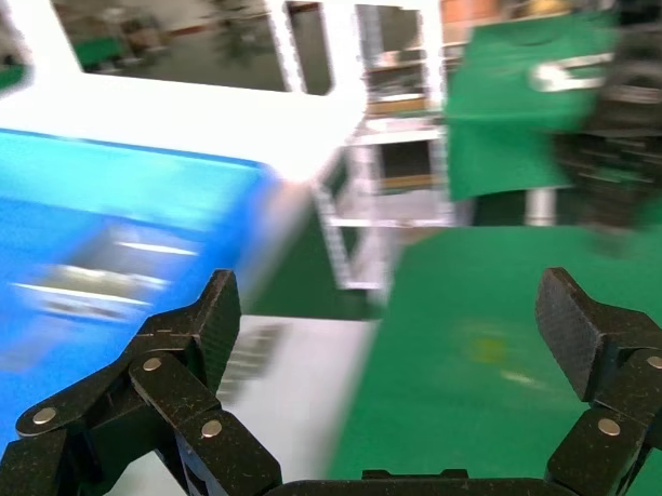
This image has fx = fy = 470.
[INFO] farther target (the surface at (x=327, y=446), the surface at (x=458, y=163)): the surface at (x=458, y=163)
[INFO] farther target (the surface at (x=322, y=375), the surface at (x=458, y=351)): the surface at (x=322, y=375)
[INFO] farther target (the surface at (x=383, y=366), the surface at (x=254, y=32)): the surface at (x=254, y=32)
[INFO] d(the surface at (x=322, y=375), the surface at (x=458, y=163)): 0.841 metres
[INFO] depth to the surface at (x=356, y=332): 0.761 metres
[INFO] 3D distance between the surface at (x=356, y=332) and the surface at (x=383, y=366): 0.191 metres
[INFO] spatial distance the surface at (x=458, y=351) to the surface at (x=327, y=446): 0.210 metres
